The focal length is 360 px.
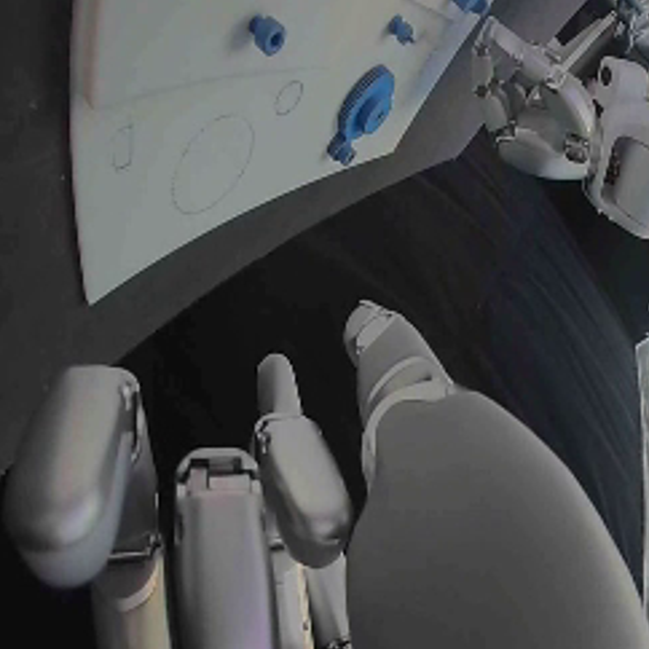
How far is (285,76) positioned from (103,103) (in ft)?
0.391

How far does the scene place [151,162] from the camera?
0.186m

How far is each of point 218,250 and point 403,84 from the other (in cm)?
22.6

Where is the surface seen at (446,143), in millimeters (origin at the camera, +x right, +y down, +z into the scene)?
(228, -296, 673)

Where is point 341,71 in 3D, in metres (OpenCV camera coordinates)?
(0.009, -0.156, 0.260)

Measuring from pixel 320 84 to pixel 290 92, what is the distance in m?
0.029

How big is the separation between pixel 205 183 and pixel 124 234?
0.060 meters

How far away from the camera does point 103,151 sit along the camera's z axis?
0.507 ft

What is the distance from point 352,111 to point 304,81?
0.070 metres

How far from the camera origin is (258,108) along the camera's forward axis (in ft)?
0.744

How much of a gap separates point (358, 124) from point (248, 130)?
12.0 centimetres

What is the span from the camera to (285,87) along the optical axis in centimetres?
23.0

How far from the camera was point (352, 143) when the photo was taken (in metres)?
0.374

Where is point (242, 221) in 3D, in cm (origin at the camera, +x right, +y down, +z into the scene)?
(-7.3, -7.6, 32.4)

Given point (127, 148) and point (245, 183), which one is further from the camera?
point (245, 183)

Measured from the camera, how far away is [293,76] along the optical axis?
0.228 m

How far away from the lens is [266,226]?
0.370 meters

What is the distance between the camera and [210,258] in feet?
1.059

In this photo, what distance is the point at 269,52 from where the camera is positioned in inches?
6.35
